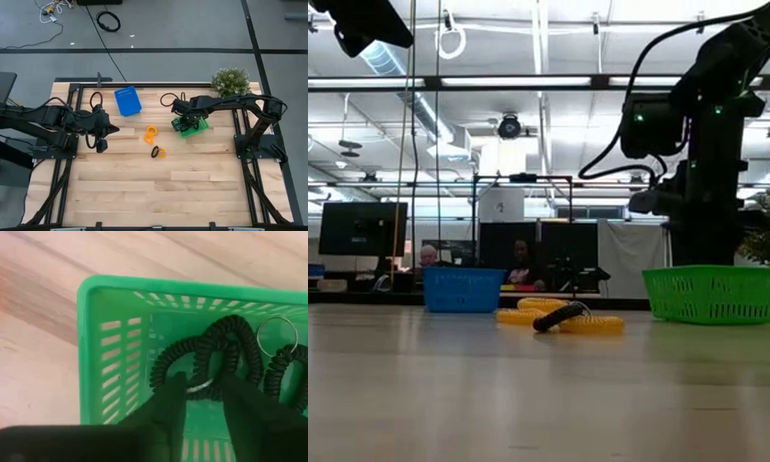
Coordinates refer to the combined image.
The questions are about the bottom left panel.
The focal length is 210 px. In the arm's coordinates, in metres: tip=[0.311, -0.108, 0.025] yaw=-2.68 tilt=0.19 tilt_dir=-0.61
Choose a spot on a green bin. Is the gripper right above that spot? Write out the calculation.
Green bin: pixel (108, 357)
Spot straight below the gripper: (204, 371)
Gap right in the image: about -0.047 m
Gap up in the image: about 0.014 m
Image right, in the arm's axes = (cos(yaw), sin(yaw)) = (cos(-2.68), sin(-2.68)) = (-0.895, -0.445)
Image up, in the arm's axes = (-sin(yaw), cos(yaw)) = (0.445, -0.895)
Move = gap right * image right + gap up * image up = -0.047 * (-0.895, -0.445) + 0.014 * (0.445, -0.895) = (0.048, 0.008) m
Target = tip + move = (0.311, -0.108) + (0.048, 0.008) = (0.359, -0.100) m
Length of the move = sqrt(0.048^2 + 0.008^2) = 0.049 m
Lined up (within 0.02 m)? 0.049 >= 0.02, so no
